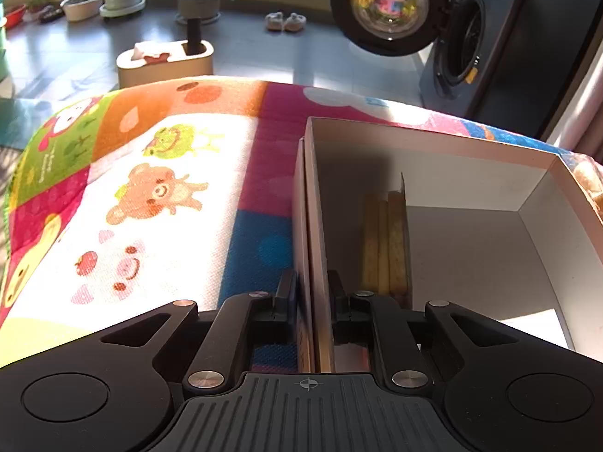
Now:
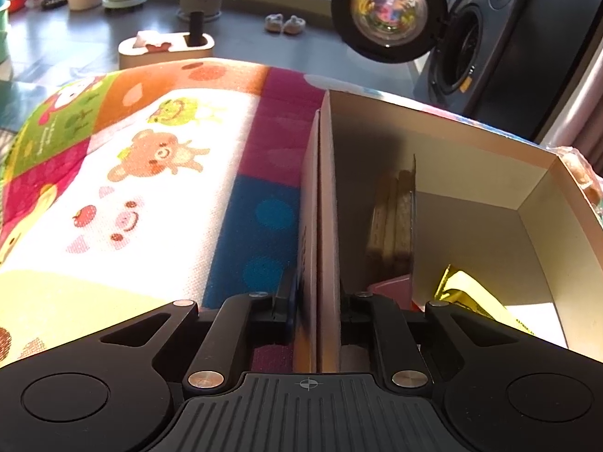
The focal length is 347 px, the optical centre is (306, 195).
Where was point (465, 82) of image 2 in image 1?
[471, 72]
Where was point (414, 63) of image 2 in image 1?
[418, 54]
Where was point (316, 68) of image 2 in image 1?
[319, 66]
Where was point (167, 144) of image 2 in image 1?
[164, 180]
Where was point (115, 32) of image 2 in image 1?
[115, 40]
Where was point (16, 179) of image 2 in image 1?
[20, 207]
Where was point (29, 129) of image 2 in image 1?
[30, 155]
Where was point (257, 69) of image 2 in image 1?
[254, 86]
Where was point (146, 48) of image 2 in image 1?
[144, 60]
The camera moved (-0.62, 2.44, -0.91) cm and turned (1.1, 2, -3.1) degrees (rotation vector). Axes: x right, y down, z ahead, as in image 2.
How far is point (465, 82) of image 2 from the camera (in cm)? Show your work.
In image 1: (471, 72)
Lens distortion: too large to triangulate
Estimated depth ≈ 102.7 cm
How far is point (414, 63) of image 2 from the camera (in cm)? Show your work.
In image 1: (418, 54)
Lens distortion: too large to triangulate
Estimated depth ≈ 178.2 cm
